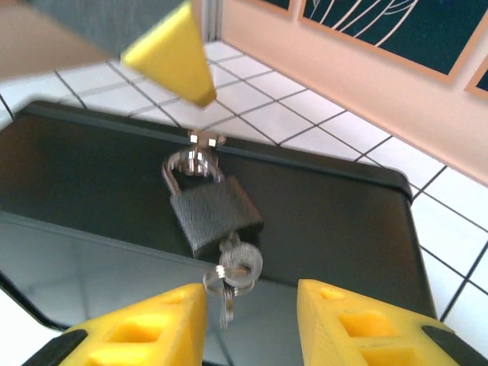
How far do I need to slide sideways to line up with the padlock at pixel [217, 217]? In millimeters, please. 13 millimeters to the left, more or less.
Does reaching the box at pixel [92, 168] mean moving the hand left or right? Hmm, left.
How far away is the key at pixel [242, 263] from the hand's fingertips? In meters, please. approx 0.023 meters
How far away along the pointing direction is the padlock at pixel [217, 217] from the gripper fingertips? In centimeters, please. 3.7 centimeters forward.
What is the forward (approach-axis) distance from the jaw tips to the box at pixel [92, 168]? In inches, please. 2.8 inches in the pointing direction.
